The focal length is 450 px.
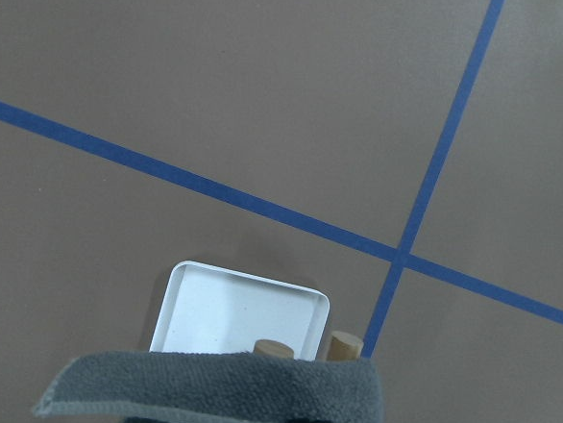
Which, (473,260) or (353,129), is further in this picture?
(473,260)

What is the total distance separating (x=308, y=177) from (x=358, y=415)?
0.543 ft

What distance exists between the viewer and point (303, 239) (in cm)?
29.6

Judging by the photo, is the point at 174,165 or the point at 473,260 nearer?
the point at 174,165

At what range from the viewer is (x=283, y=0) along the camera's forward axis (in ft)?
0.909

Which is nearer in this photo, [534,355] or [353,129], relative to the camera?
[353,129]

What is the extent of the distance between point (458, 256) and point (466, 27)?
0.526 ft

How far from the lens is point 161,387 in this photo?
156 millimetres

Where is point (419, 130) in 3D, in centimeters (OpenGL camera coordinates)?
(9.5, 5.6, -30.7)

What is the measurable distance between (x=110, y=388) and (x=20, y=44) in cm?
19.8

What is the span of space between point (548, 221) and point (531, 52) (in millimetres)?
126

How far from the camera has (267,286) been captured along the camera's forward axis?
0.960ft

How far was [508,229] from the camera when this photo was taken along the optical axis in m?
0.332

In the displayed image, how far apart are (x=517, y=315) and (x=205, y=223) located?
24.6cm

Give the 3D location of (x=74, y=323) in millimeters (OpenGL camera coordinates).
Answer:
(-124, -67, -267)

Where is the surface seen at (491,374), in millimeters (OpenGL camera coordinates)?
(159, -124, -341)

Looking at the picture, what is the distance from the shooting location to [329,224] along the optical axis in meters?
0.299

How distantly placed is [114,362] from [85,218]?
123mm

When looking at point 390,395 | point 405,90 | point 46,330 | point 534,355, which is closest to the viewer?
point 46,330

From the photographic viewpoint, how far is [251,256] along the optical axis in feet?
0.947

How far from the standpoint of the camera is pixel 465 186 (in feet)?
1.050

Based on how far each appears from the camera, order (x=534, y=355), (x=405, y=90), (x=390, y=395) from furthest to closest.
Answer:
1. (x=534, y=355)
2. (x=390, y=395)
3. (x=405, y=90)

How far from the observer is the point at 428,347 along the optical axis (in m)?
0.326
